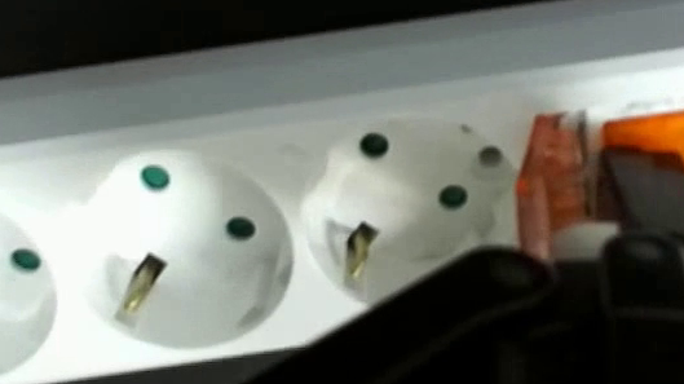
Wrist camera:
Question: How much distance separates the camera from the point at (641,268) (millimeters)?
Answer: 121 millimeters

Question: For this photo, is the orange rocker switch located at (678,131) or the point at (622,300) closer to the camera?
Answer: the point at (622,300)

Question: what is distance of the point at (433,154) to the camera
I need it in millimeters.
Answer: 165 millimeters

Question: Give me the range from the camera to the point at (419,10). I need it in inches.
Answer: 7.3 inches

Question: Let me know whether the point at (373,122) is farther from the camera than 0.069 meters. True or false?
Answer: true

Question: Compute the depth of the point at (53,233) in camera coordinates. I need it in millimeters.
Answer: 175 millimeters

